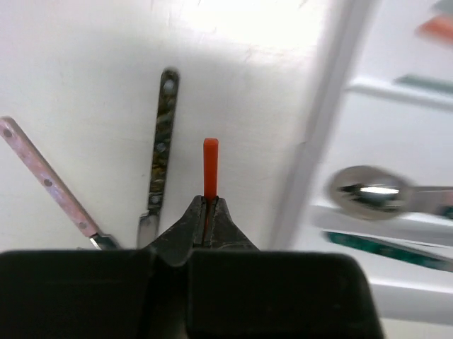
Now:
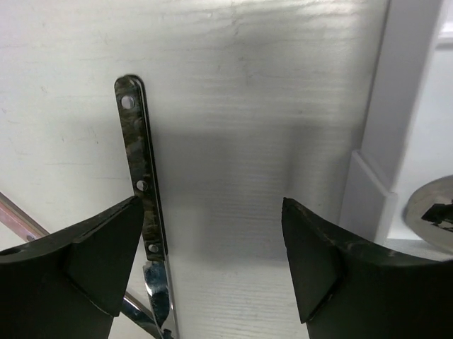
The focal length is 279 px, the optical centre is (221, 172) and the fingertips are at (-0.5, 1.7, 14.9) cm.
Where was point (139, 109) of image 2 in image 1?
[174, 93]
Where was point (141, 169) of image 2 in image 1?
[164, 135]
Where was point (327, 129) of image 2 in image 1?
[288, 121]
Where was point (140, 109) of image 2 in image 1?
[175, 93]
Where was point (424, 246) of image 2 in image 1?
[337, 211]
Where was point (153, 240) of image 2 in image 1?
[156, 192]
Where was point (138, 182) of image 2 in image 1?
[159, 144]
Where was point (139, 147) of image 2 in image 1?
[167, 119]
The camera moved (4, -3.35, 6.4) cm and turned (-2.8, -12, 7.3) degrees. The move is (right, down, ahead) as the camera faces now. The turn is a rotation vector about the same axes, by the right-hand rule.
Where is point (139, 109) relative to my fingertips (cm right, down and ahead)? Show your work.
In image 1: (174, 93)
Lens distortion: small
With the camera's turn undone = (174, 93) rotated by (2.8, 12, -7.3) degrees = (222, 82)
Shift in x = 222 - 139 = 83 px
Pixels from centre = 222 - 221 = 1 px
Depth = (focal length * move right - pixels from centre * move ahead) / shift = (279 * 4 - 1 * 6.4) / 83 = (1116 - 6.4) / 83 = 1109.6 / 83 = 13.4 cm
Right of the camera = (x - centre x) * depth / focal length = (139 - 221) * 13.4 / 279 = -3.9 cm
Down from the camera = (y - centre y) * depth / focal length = (109 - 172) * 13.4 / 279 = -3.0 cm
Offset = (right, down, depth) - fingertips = (-3.9, -3.0, 13.4) - (-0.5, 1.7, 14.9) = (-3.4, -4.7, -1.5) cm
Is that point where the fingertips would close? no
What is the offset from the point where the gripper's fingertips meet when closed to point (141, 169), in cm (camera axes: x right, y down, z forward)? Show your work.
In image 1: (164, 135)
Lens distortion: small
With the camera's turn undone = (164, 135) rotated by (2.8, 12, -7.3) degrees = (218, 126)
Shift in x = 218 - 141 = 77 px
Pixels from centre = 218 - 221 = -3 px
Depth = (focal length * move right - pixels from centre * move ahead) / shift = (279 * 4 - (-3) * 6.4) / 77 = (1116 - (-19.2)) / 77 = 1135.2 / 77 = 14.7 cm
Right of the camera = (x - centre x) * depth / focal length = (141 - 221) * 14.7 / 279 = -4.2 cm
Down from the camera = (y - centre y) * depth / focal length = (169 - 172) * 14.7 / 279 = -0.2 cm
Offset = (right, down, depth) - fingertips = (-4.2, -0.2, 14.7) - (-0.5, 1.7, 14.9) = (-3.7, -1.9, -0.2) cm
Is that point where the fingertips would close? maybe
